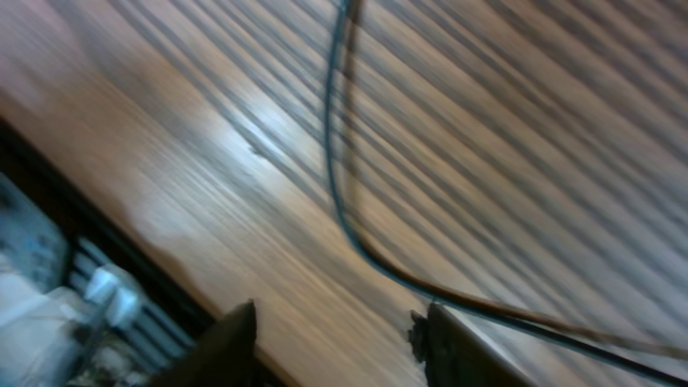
From the lens, the spot at pixel (234, 247) is about 17.9 centimetres away.
Taking depth into account, the spot at pixel (319, 22) and the spot at pixel (52, 278) are 21.4 centimetres apart.
The photo places the spot at pixel (196, 138) at a depth of 16.5 centimetres.
The spot at pixel (52, 278) lies at roughly 20.4 centimetres from the camera.
The straight-line distance between the spot at pixel (654, 74) and the spot at pixel (228, 323) is 12.8 centimetres.
The scene depth at the spot at pixel (319, 22) is 12.5 centimetres.
